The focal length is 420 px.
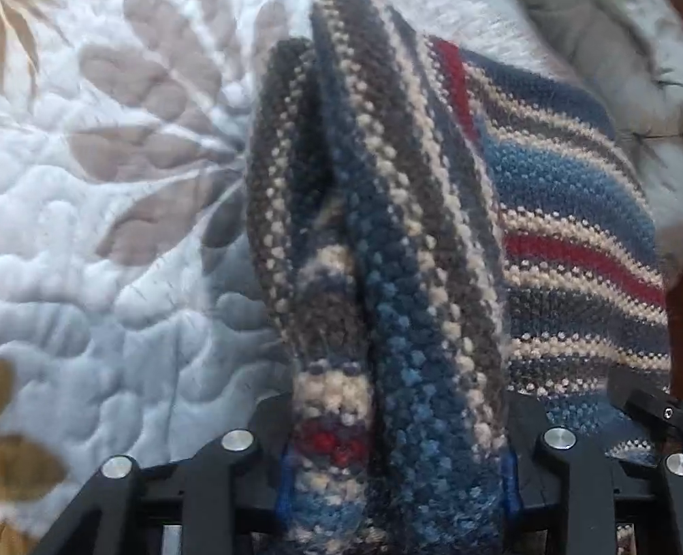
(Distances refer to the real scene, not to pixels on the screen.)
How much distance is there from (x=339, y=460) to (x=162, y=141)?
145 mm

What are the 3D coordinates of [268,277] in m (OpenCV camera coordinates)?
(-0.018, 0.000, 0.103)

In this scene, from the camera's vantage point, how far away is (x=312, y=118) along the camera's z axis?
110 mm

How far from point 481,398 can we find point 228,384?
0.119 metres

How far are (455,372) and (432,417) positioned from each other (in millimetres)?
10

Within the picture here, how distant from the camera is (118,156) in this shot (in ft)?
0.481

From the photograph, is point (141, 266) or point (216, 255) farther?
point (216, 255)

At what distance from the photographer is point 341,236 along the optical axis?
9.2cm

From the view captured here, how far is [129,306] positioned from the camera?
0.144m

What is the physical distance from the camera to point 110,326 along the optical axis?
13.7 centimetres

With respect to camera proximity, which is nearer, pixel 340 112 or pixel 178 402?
pixel 340 112

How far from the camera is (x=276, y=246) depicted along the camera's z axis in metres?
0.103

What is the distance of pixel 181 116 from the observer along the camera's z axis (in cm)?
16.7

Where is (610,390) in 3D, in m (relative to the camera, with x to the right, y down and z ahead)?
(0.106, 0.048, 0.139)

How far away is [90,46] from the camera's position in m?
0.139

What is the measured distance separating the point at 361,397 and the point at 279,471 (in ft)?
0.075

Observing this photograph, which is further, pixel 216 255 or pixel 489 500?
pixel 216 255
